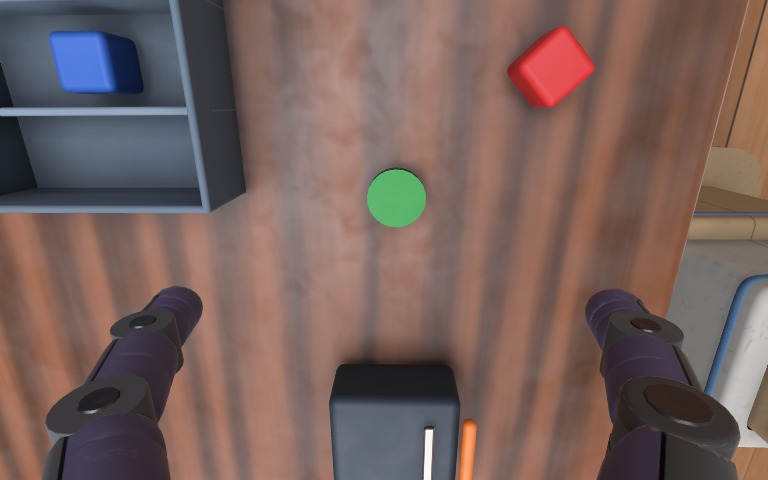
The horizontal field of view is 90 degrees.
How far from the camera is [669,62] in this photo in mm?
250

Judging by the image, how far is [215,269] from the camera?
30.9 cm

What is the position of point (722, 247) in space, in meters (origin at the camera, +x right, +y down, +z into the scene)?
(0.527, 0.012, 0.603)

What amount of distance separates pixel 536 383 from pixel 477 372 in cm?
5.2

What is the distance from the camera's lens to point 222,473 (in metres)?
0.380

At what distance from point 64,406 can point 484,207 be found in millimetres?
256

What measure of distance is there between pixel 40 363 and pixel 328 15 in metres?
0.382

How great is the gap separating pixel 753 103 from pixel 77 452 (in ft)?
4.725

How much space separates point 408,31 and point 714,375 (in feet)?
2.055

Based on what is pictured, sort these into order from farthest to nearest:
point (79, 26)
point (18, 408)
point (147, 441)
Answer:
point (18, 408)
point (79, 26)
point (147, 441)

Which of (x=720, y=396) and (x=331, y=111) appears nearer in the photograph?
(x=331, y=111)

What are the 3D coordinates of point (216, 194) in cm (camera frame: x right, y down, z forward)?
(-10.3, -2.8, 23.8)

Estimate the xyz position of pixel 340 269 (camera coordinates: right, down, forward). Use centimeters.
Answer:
(-3.4, 2.3, 30.5)

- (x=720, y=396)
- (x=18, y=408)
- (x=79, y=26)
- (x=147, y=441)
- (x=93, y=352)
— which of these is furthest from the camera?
(x=720, y=396)

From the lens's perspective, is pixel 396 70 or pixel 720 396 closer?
pixel 396 70

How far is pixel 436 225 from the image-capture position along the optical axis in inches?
11.46

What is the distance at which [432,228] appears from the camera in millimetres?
292

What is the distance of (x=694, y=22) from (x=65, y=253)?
0.476 meters

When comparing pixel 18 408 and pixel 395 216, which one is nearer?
pixel 395 216

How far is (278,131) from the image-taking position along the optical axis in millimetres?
272

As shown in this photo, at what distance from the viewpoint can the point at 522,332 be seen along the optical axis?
12.53 inches

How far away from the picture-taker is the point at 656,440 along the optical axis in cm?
6.8

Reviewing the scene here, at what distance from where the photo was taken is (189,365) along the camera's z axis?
340 mm
